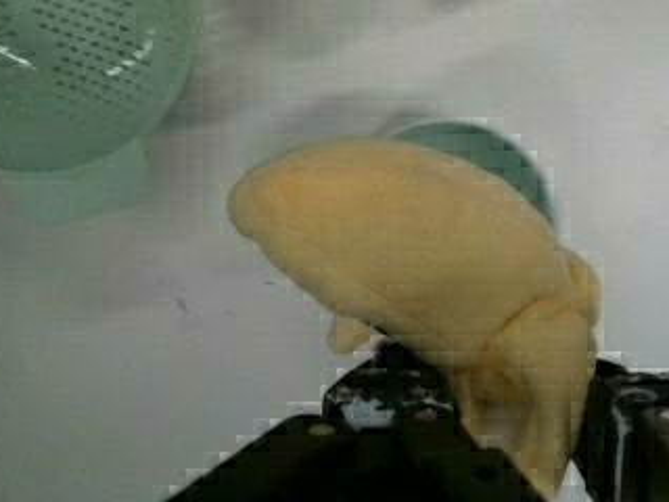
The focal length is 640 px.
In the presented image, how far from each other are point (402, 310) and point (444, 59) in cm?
32.9

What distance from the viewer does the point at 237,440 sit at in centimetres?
39.5

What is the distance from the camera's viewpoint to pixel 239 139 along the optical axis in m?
0.429

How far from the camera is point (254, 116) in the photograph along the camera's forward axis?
43.1cm

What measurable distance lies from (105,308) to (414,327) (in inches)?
13.10

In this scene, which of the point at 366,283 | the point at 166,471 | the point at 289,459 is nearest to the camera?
the point at 289,459

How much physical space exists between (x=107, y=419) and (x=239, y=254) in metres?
0.131

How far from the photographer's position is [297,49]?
0.433 m

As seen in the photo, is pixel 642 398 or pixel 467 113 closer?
pixel 642 398

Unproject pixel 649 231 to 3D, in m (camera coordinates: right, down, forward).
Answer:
(0.201, -0.013, 0.408)

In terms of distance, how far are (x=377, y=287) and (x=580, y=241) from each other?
0.310 meters

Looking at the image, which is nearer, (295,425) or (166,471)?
(295,425)

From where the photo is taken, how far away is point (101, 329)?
423 mm

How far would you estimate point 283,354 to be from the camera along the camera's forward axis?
1.325 ft

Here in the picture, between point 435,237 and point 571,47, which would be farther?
point 571,47

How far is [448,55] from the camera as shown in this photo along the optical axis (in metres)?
0.428

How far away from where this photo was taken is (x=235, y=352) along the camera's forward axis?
40.6 cm

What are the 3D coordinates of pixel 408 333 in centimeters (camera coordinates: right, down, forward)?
(1.6, 1.8, 13.7)

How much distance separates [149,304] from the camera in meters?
0.420

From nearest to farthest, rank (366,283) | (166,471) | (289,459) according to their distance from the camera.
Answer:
1. (289,459)
2. (366,283)
3. (166,471)

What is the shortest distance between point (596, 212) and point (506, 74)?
0.355 ft

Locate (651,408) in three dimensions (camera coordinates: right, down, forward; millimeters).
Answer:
(59, 29, 118)

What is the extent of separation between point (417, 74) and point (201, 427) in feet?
0.869
